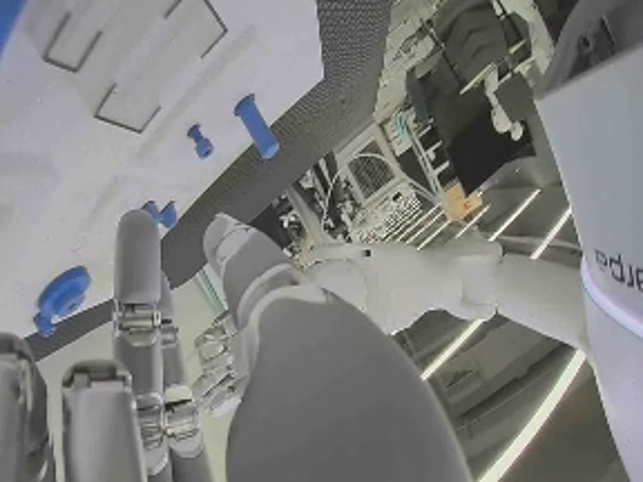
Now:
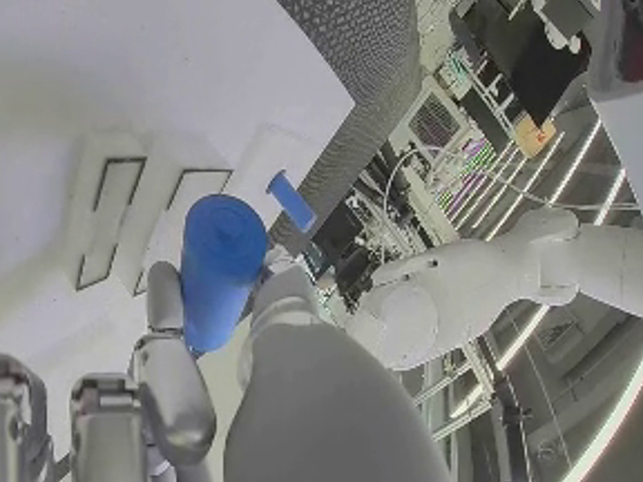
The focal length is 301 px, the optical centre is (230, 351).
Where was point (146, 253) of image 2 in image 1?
[126, 61]
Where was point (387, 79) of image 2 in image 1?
[352, 74]
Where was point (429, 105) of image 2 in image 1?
[370, 151]
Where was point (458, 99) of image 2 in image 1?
[397, 154]
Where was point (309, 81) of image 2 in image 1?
[297, 17]
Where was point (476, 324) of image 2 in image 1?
[399, 318]
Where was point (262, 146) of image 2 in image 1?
[243, 53]
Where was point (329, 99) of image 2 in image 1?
[305, 52]
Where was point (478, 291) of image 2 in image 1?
[407, 284]
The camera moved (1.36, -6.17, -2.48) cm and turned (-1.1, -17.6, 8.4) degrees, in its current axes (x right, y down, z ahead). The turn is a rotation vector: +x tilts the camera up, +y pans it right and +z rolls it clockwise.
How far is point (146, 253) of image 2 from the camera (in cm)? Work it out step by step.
Match in image 1: (126, 61)
Lens distortion: too large to triangulate
Depth ≈ 14.5 cm
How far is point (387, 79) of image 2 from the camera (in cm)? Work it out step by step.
Match in image 1: (352, 74)
Lens distortion: too large to triangulate
Depth ≈ 26.9 cm
